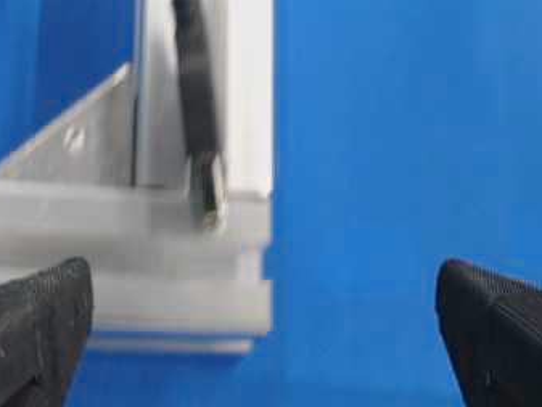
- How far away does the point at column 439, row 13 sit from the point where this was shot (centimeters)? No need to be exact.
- Around 29cm.
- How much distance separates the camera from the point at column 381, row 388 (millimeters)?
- Around 252mm.
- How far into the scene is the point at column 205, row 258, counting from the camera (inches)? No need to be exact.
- Around 9in.
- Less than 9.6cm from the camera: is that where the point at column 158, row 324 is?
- No.
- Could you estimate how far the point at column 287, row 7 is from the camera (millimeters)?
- Around 280mm.
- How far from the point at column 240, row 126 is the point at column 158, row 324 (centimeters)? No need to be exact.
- Around 5cm.
